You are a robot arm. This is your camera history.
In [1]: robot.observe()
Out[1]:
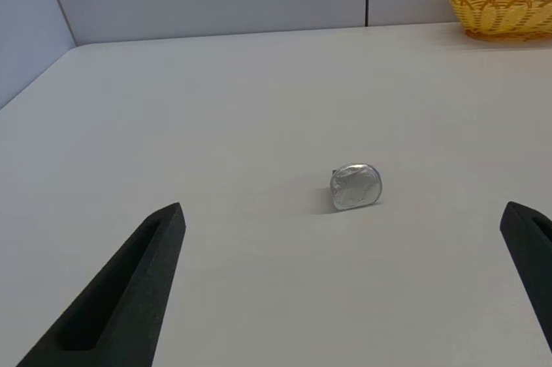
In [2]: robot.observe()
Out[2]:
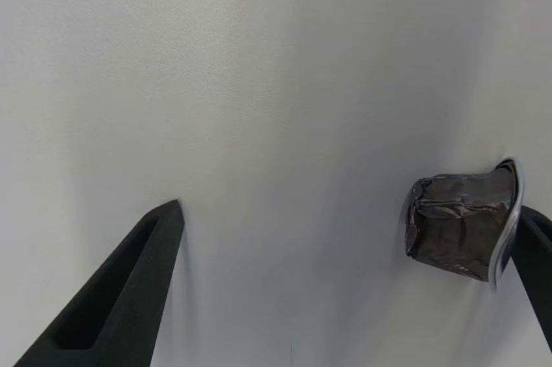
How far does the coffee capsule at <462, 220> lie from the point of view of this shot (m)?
That's 0.107 metres.
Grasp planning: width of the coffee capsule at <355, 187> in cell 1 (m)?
0.035 metres wide.
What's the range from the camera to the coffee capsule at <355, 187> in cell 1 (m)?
That's 0.282 metres.
